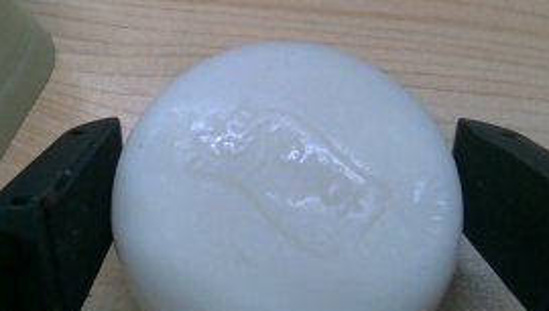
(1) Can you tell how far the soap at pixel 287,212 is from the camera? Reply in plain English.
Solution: In camera coordinates, the soap at pixel 287,212 has a depth of 7 centimetres.
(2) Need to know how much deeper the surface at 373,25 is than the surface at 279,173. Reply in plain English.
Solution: Behind the surface at 279,173, at a greater camera distance, sits the surface at 373,25, by 6 centimetres.
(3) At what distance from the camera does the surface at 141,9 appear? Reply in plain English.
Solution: The distance between the camera and the surface at 141,9 comes out to 14 centimetres.
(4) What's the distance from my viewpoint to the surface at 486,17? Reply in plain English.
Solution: The distance between the lens and the surface at 486,17 is 14 centimetres.
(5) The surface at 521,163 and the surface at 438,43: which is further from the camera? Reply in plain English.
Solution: Of the surface at 521,163 and the surface at 438,43, the more distant from the viewpoint is the surface at 438,43.
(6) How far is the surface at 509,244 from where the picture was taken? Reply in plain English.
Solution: The range from the camera to the surface at 509,244 is 8 centimetres.
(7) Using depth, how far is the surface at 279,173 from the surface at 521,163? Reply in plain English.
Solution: A string stretched from the surface at 279,173 to the surface at 521,163 would measure 4 centimetres.
